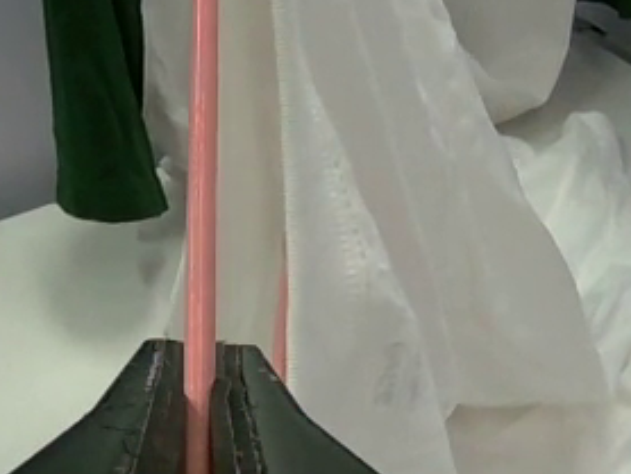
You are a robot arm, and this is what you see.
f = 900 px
If you stretched a string from the point at [144, 141] straight to the point at [5, 450], how long would it be (inches)? Digits only.
=> 8.3
please estimate depth for the point at [144, 141]
In inches, please. Digits only.
=> 22.5
Tell me the depth offset from the point at [230, 422] to the point at [101, 89]. In inches, please. Digits only.
=> 17.0
Camera-to-point at [600, 3] range (inches)? Digits only.
=> 32.4
Next, the distance between the point at [116, 150] and the point at [101, 89]. In inches, please. Digits only.
=> 1.5
Let me know the depth of the point at [604, 318]. In inches, please. Digits only.
=> 22.1
Give an estimate of the distance between the point at [230, 422] and the point at [600, 3]. In inches, please. Digits only.
=> 31.3
